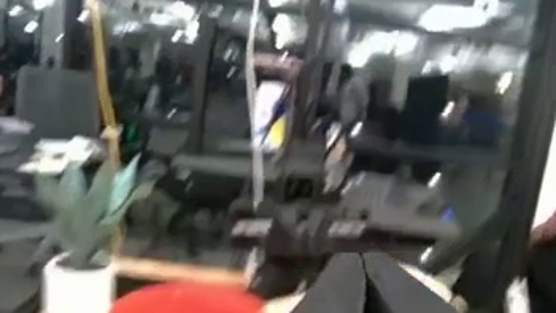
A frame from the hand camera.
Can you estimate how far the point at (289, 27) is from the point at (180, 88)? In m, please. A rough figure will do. around 0.9 m
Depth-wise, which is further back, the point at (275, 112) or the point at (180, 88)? the point at (180, 88)
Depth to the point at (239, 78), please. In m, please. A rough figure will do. around 3.6 m
